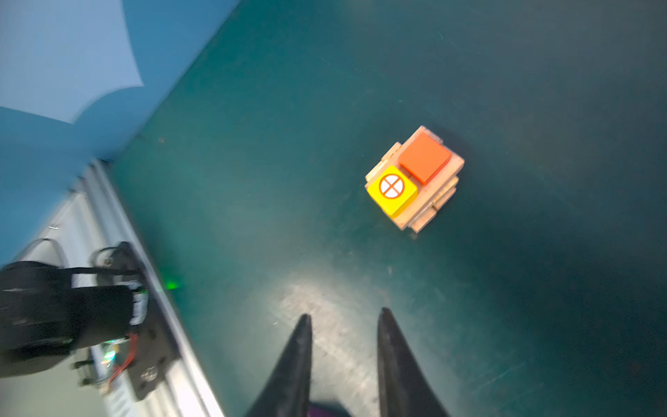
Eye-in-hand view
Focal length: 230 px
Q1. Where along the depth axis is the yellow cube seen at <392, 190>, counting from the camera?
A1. 0.189 m

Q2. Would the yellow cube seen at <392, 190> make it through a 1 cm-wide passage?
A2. no

